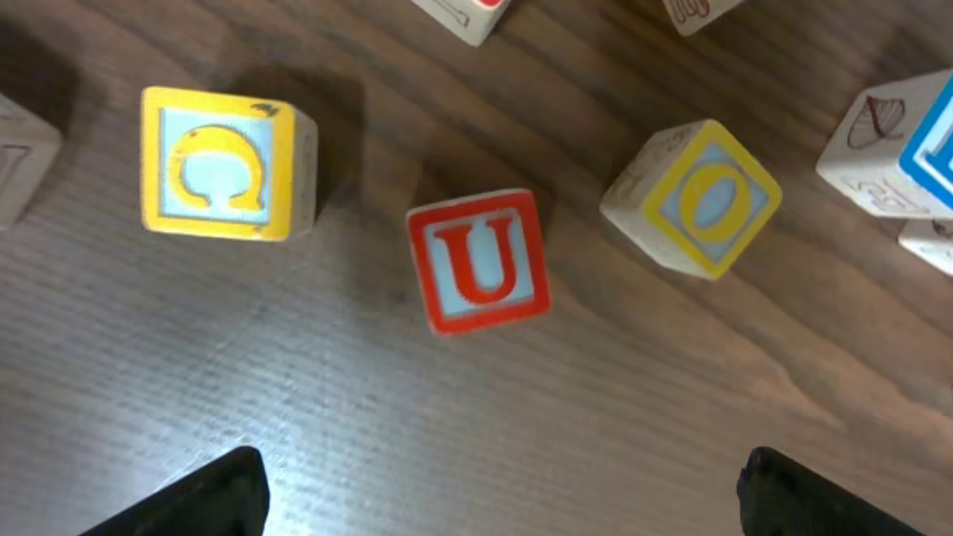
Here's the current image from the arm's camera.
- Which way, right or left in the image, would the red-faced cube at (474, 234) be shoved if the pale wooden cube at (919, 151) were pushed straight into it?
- Left
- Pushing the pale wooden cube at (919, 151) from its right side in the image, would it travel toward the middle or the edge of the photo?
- The middle
